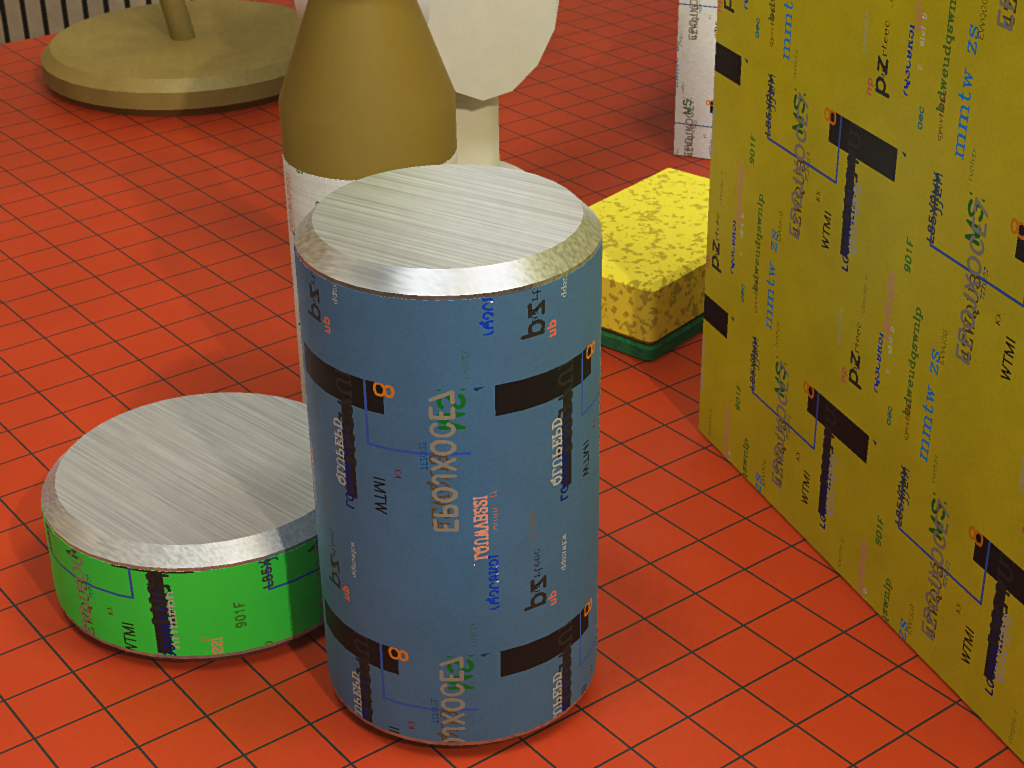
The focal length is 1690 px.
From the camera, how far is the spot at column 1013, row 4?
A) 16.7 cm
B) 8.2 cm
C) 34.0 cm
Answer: C
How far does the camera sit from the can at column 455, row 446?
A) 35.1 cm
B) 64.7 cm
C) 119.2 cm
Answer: A
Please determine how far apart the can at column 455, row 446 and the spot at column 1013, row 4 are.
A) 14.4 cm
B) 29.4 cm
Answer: A
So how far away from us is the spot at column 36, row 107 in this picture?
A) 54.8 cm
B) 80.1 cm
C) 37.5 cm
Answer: B
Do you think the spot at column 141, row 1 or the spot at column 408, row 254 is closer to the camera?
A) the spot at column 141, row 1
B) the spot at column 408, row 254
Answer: B
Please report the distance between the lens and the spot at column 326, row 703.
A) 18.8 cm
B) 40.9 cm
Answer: B
